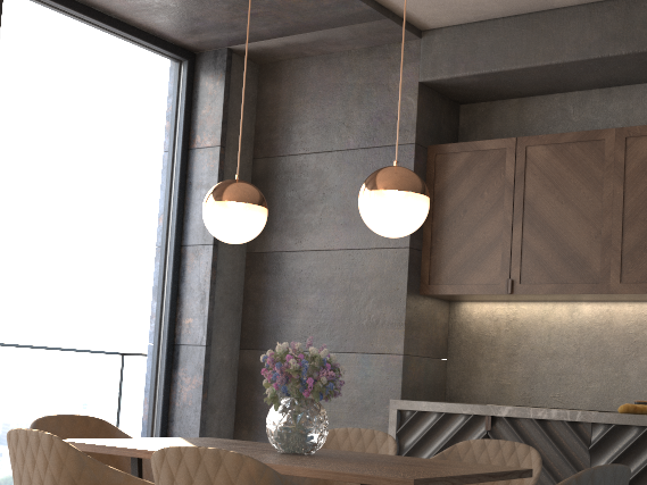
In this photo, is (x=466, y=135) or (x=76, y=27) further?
(x=466, y=135)

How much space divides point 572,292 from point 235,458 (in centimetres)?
303

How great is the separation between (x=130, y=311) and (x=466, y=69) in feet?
7.75

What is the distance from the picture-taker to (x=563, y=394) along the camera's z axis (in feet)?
17.8

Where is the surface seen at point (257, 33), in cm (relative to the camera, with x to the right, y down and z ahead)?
(-37, -120, 592)

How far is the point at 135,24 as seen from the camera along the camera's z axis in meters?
5.95

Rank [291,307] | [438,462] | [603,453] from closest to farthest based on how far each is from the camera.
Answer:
1. [438,462]
2. [603,453]
3. [291,307]

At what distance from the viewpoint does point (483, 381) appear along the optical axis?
5.74 metres

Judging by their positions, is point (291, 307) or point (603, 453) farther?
point (291, 307)

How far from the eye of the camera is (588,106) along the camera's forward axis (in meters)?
5.62

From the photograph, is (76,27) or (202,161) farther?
(202,161)

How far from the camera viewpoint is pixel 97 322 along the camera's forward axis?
570 centimetres

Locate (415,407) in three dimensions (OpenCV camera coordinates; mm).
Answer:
(490, 879, 5296)

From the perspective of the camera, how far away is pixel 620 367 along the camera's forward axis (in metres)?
5.26

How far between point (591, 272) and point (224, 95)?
2.47 metres

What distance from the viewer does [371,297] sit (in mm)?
5708

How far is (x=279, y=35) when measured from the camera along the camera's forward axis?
593 centimetres

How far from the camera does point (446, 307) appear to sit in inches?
233

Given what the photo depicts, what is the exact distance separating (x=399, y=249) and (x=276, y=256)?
2.90ft

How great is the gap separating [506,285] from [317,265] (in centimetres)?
120

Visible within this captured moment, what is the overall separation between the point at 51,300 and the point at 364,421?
5.95ft

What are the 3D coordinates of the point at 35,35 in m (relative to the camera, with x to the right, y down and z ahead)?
(-1.49, -1.07, 5.47)

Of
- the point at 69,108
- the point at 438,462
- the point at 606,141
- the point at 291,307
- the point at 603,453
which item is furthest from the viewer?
the point at 291,307
